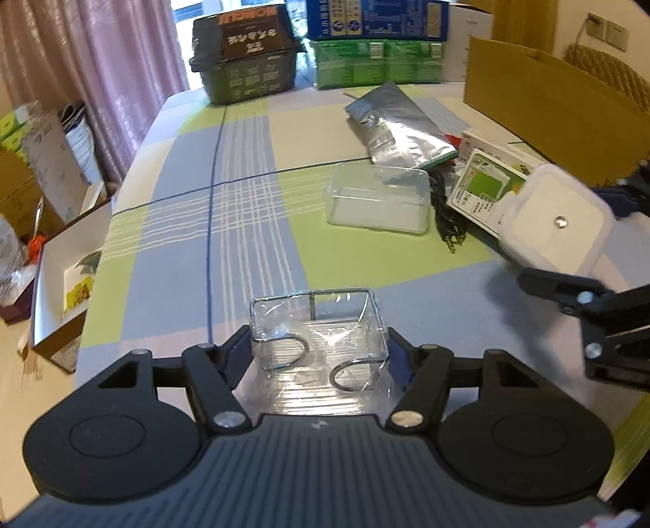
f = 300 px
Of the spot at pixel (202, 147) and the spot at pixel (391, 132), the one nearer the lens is the spot at pixel (391, 132).
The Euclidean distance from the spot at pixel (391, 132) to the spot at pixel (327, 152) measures seventy-nine millimetres.
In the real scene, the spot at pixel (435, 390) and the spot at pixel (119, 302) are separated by two hundred thirty-nine millimetres, point to point.
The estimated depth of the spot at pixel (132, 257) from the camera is two hundred forty-two millimetres.
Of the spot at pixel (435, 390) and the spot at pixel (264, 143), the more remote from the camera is the spot at pixel (264, 143).
